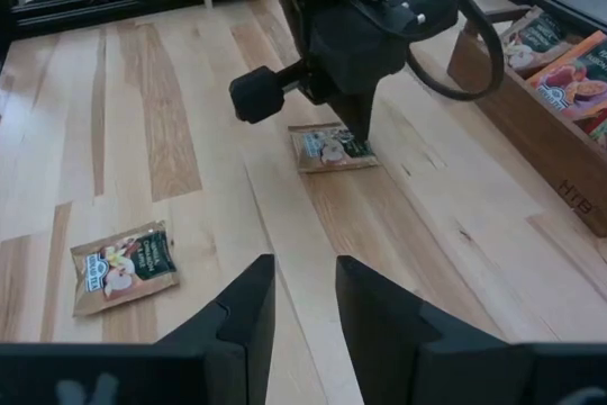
Input: How much more forward travel do the fingers need to be level with the wooden tray at (588, 178) (millimeters)?
Output: Roughly 169 mm.
Input: Is the wooden tray at (588, 178) left or right of the gripper, and by how much (millimeters)?
Output: Right: 231 mm.
